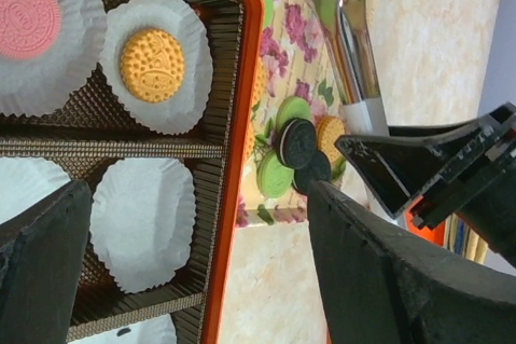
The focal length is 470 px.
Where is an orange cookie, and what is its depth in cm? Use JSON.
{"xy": [152, 65], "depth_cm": 30.3}
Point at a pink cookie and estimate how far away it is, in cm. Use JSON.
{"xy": [17, 15], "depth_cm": 24.2}
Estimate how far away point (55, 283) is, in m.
0.115
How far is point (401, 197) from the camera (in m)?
0.361
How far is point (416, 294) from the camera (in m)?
0.075
